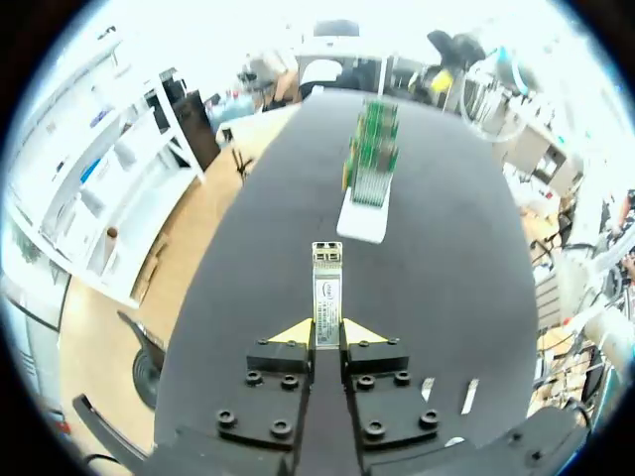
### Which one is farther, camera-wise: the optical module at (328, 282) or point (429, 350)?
point (429, 350)

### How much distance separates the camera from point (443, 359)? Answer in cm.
It's roughly 23.8 cm from the lens.

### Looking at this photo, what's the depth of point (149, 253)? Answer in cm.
The depth is 107.9 cm.

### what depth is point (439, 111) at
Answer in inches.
The depth is 24.1 in.

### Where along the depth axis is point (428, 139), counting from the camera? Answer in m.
Its depth is about 0.502 m.

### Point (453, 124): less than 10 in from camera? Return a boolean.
false

